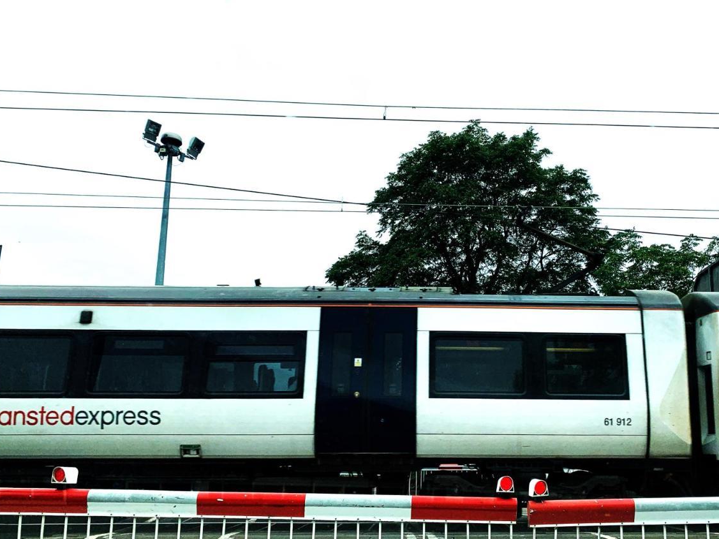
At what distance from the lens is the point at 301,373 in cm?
945

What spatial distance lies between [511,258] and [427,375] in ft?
52.1

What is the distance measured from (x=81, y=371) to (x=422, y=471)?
15.5 feet

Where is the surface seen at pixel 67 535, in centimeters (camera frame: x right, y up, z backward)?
(-202, -184, -501)

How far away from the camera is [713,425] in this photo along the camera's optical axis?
939cm

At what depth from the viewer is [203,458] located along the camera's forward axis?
9.44 m

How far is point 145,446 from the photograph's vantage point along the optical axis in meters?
9.38

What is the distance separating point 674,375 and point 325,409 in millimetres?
4556

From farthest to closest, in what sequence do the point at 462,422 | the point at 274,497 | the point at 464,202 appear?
the point at 464,202 → the point at 462,422 → the point at 274,497

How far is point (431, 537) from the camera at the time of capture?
17.1 feet

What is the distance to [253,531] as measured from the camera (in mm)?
5125

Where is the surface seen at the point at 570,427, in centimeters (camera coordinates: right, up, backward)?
(270, -202, -934)

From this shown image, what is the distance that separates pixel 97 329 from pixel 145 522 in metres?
5.28

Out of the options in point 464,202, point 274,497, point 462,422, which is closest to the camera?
point 274,497

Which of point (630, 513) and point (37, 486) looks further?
point (37, 486)

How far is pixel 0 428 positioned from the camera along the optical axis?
937cm

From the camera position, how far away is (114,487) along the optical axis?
9748 mm

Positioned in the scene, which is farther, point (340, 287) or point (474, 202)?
point (474, 202)

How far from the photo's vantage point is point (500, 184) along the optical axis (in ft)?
84.9

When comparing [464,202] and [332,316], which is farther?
[464,202]

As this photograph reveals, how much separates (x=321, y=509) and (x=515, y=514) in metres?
1.20

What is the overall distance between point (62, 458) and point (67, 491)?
5.32m

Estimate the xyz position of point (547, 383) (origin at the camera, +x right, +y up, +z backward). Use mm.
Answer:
(2440, -1478, -9479)
